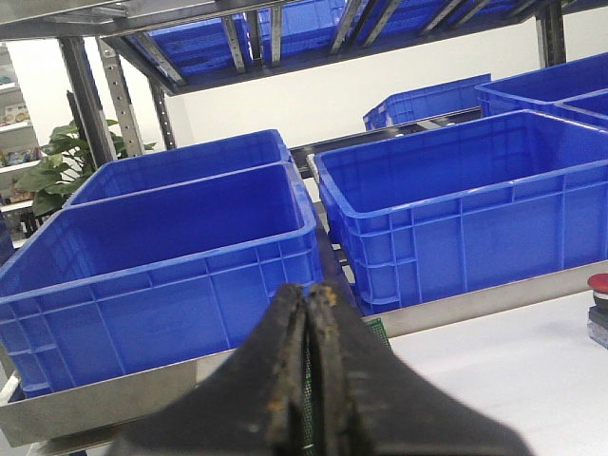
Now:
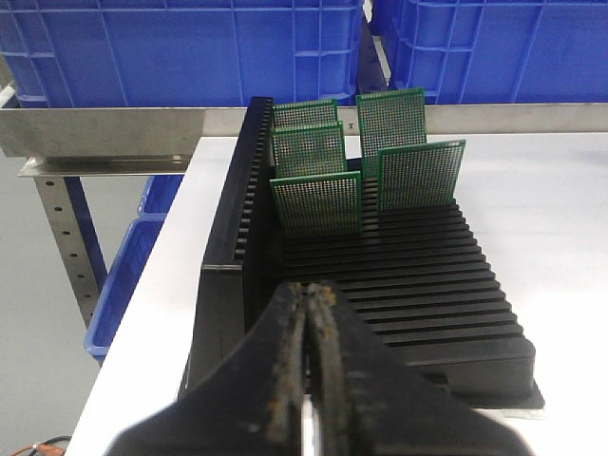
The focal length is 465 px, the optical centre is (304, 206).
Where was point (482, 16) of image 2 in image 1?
[414, 234]
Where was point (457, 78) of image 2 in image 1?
[412, 282]
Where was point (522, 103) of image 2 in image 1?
[474, 290]
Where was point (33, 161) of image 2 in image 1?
[37, 444]
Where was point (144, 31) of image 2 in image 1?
[135, 308]
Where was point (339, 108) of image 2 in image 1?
hidden
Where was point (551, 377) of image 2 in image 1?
out of view
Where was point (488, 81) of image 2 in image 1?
[439, 278]
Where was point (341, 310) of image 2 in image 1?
on the gripper
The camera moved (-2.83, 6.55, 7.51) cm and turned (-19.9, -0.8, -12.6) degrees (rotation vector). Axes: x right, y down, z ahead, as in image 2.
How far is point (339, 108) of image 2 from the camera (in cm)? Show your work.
In image 1: hidden, so can't triangulate
Depth by eye: about 56.7 cm
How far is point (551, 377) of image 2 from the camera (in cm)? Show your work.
In image 1: out of view, so can't triangulate
Depth by eye: about 28.2 cm
